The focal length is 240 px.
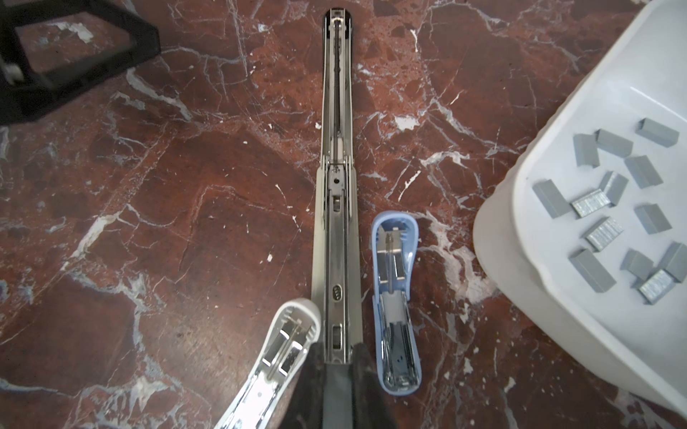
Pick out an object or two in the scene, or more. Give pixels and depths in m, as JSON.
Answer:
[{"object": "long grey stapler", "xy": [336, 186], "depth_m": 0.172}, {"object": "small blue stapler", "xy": [395, 297], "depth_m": 0.162}, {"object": "small white stapler", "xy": [283, 353], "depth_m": 0.147}, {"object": "staples", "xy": [591, 204], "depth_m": 0.185}, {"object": "white tray", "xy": [502, 241], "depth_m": 0.141}]

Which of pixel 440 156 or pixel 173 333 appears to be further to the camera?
pixel 440 156

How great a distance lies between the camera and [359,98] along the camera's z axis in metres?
0.223

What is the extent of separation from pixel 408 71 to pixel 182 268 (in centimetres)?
25.4

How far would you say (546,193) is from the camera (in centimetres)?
18.8

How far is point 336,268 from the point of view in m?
0.157

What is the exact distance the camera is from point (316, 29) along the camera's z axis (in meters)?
0.246

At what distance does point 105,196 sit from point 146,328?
0.109 m

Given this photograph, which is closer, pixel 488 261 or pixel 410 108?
pixel 488 261

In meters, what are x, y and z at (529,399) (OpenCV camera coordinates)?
(0.129, 0.113, 0.159)

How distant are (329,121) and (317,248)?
0.093 meters

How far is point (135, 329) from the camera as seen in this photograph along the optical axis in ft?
0.564

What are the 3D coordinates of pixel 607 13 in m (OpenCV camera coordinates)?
(0.280, -0.196, 0.249)

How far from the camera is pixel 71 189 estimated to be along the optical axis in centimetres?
20.1

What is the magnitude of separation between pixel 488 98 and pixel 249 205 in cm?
23.2

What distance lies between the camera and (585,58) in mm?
234

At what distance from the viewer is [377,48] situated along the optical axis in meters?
0.239

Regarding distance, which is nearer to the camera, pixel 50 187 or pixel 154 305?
pixel 154 305
